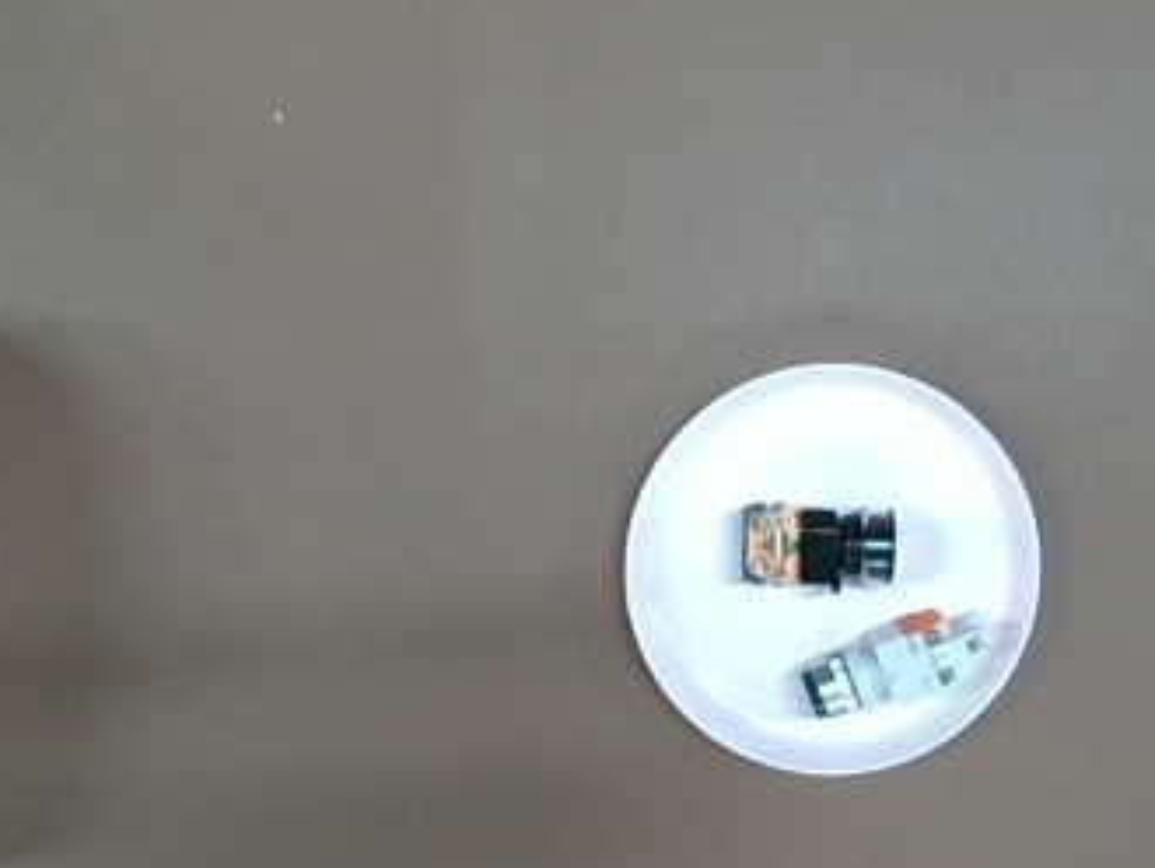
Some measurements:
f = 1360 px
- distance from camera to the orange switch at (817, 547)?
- About 597 mm
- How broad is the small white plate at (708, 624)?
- About 187 mm
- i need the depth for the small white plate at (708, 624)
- About 621 mm
